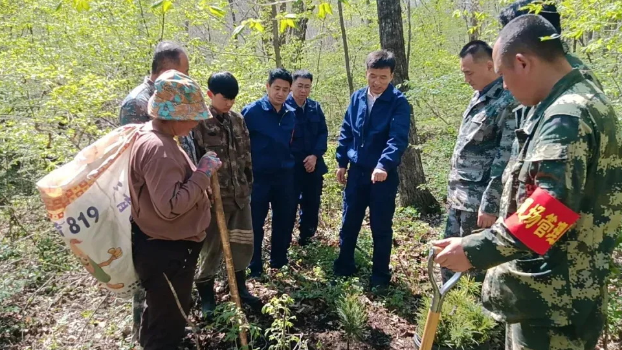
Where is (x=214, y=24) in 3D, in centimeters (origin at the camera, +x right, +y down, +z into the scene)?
(-202, -316, 838)

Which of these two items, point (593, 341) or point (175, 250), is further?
point (175, 250)

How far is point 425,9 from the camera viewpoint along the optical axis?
13.6 m

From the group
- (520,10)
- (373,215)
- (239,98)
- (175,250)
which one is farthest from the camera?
(239,98)

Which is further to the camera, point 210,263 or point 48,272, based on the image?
point 48,272

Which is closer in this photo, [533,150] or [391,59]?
[533,150]

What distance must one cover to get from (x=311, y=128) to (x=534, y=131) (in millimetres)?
3421

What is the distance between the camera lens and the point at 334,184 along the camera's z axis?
7.10m

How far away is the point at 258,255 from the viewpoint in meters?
4.25

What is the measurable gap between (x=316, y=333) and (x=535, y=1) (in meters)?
3.08

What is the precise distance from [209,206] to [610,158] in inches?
84.8

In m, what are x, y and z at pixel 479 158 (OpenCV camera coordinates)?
(1.32, -0.13, 3.07)

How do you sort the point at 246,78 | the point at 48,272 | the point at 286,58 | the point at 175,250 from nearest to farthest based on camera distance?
1. the point at 175,250
2. the point at 48,272
3. the point at 246,78
4. the point at 286,58

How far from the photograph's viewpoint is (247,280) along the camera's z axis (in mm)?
4160

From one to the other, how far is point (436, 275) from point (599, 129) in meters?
3.02

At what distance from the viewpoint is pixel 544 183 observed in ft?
4.95

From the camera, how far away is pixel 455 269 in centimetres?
167

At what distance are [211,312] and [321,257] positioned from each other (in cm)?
161

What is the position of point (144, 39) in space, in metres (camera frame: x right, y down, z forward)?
(-2.50, -2.04, 6.04)

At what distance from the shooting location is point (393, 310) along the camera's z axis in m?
3.60

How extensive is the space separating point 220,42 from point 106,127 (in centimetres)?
910

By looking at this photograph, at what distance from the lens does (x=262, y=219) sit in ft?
14.2

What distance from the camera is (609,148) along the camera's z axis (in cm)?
157
